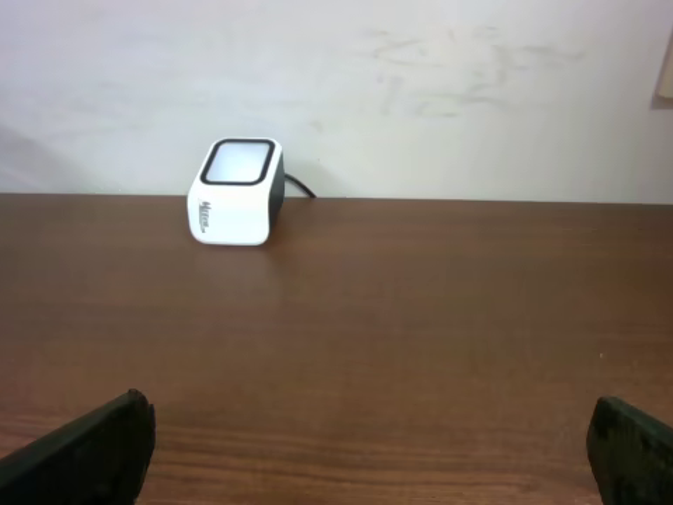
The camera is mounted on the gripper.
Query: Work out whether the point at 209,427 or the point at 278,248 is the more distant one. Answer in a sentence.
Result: Of the two, the point at 209,427 and the point at 278,248, the farther is the point at 278,248.
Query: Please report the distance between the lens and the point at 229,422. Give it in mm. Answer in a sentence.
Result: Relative to the camera, the point at 229,422 sits at a depth of 308 mm.
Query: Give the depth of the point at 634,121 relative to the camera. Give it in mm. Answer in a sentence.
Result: The depth of the point at 634,121 is 546 mm.
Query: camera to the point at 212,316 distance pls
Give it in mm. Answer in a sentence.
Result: The distance from the camera to the point at 212,316 is 411 mm.
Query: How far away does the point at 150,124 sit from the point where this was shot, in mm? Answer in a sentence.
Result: The camera sees the point at 150,124 at a depth of 613 mm.
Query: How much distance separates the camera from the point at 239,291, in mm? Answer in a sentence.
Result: The depth of the point at 239,291 is 443 mm.
